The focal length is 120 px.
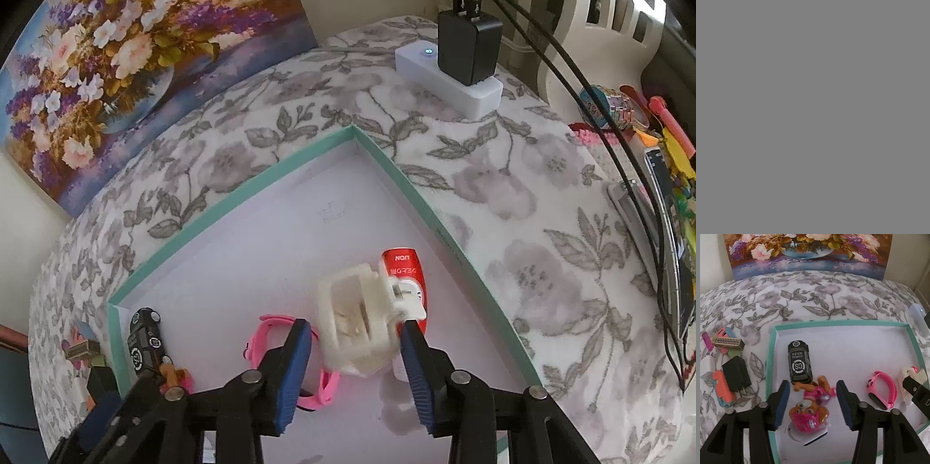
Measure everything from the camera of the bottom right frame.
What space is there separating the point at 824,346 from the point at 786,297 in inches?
6.57

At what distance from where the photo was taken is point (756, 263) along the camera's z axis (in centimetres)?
30.1

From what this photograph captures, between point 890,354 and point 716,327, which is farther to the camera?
point 716,327

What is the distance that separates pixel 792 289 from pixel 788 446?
350mm

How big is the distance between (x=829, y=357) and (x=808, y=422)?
114 mm

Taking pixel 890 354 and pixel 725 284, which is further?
pixel 725 284

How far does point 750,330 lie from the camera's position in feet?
0.73

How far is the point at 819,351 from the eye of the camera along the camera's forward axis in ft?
0.65

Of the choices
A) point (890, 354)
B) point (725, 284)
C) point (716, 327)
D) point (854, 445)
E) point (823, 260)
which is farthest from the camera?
point (725, 284)

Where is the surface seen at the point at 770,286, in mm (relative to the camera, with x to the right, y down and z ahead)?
(-131, -187, 293)

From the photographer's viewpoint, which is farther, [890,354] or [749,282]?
[749,282]

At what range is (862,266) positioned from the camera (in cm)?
30.5

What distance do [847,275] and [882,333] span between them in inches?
9.61

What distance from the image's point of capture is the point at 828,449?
0.13m

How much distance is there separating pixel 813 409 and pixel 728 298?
1.382 ft

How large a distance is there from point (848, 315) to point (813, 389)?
0.18 m

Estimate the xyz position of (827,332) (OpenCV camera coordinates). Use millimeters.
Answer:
(23, -31, 215)

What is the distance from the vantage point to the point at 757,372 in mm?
185

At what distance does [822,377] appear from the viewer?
157 millimetres

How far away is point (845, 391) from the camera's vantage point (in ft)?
0.32

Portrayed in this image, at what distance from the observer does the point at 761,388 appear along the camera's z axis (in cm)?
17.2

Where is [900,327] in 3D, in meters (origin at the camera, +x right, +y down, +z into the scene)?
(0.195, -0.051, 0.211)

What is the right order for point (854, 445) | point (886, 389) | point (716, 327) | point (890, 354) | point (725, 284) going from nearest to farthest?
point (854, 445), point (886, 389), point (890, 354), point (716, 327), point (725, 284)
